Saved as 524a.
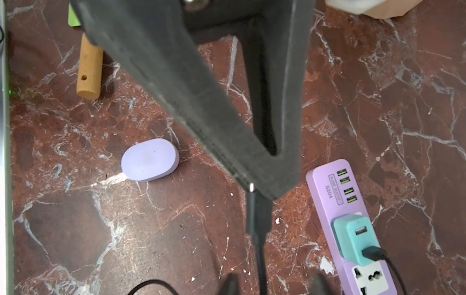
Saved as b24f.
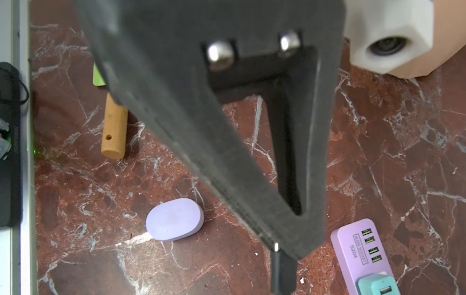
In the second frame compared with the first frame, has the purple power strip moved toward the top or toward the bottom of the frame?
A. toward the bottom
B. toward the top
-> A
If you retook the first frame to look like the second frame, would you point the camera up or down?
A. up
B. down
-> A
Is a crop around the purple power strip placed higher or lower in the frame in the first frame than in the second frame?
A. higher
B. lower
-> A
